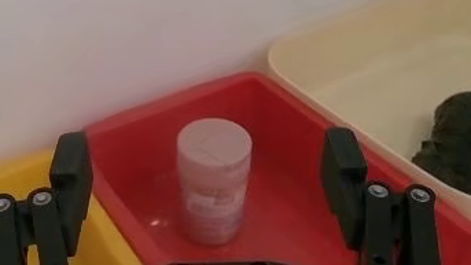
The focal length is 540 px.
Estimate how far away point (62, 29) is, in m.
0.357
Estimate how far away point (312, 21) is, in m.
0.525
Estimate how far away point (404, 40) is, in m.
0.620
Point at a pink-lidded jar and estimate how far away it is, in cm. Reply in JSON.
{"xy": [214, 147], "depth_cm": 35.6}
